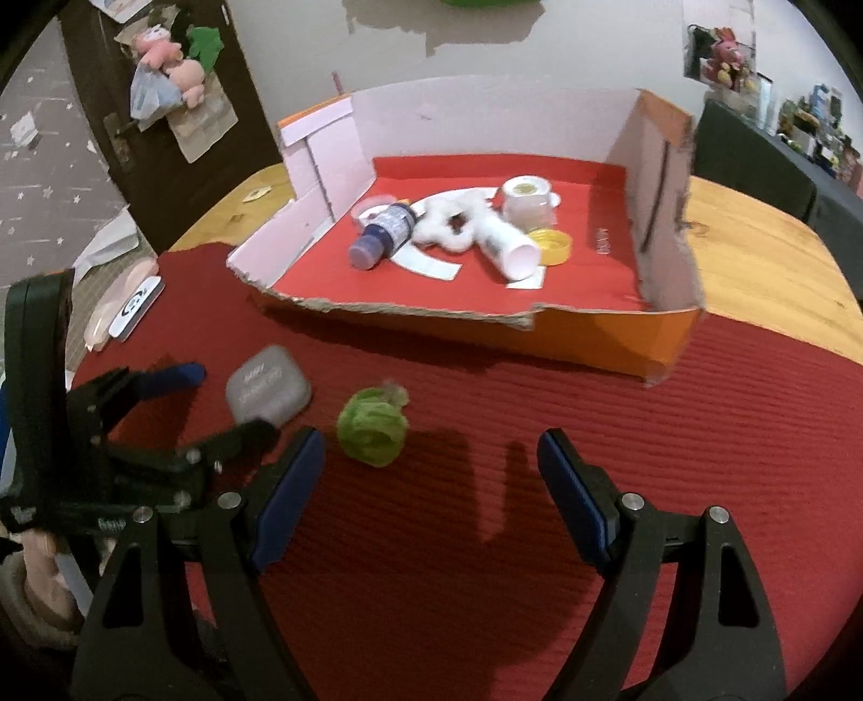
Estimate the true distance between the purple-capped bottle at [386, 232] and the green scrunchie at [372, 426]. [centimeters]

Roughly 14.0 cm

Estimate the true distance between the white scrunchie at [459, 219] and the white tube at [510, 246]. [centimeters]

Roughly 7.7 cm

Before I do anything, I need to know how wide the purple-capped bottle is. [centimeters]

Roughly 3.0 cm

Between the purple-capped bottle and the green scrunchie at [372, 426], which is further from where the shot was taken?

The purple-capped bottle

Depth-wise, the cardboard tray or the white scrunchie at [459, 219]: which comes first?

The cardboard tray

